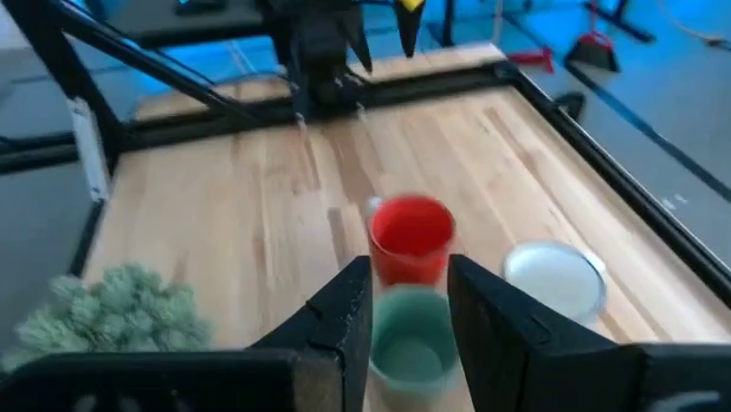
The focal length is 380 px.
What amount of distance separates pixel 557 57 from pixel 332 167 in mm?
2604

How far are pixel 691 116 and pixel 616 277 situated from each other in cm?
230.3

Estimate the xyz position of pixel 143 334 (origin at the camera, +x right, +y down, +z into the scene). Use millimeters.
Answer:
(-173, 100, 303)

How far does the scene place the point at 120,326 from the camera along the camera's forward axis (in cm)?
29.4

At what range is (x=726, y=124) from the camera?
6.587 feet

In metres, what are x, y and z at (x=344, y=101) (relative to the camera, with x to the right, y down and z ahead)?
(-0.037, -0.188, 0.692)

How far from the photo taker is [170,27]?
0.864 m

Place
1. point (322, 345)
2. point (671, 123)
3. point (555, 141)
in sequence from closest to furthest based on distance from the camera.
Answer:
1. point (322, 345)
2. point (555, 141)
3. point (671, 123)

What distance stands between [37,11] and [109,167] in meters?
0.225

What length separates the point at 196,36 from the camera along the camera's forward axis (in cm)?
87.6

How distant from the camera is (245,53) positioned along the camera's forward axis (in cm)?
93.4

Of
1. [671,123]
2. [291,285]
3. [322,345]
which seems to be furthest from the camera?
[671,123]

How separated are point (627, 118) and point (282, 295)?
2335 millimetres

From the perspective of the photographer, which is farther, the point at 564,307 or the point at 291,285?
the point at 291,285

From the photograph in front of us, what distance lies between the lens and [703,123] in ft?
6.649

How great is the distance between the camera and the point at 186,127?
68.2cm

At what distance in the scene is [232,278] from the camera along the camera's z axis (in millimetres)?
477

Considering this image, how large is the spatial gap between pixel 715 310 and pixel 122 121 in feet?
2.953

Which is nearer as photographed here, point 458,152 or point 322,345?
point 322,345

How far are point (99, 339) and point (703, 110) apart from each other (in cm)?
285.3

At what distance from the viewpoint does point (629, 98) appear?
2.222 m

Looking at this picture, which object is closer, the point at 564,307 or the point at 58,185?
the point at 564,307

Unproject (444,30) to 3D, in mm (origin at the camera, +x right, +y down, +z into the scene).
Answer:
(584, -1302, 2821)
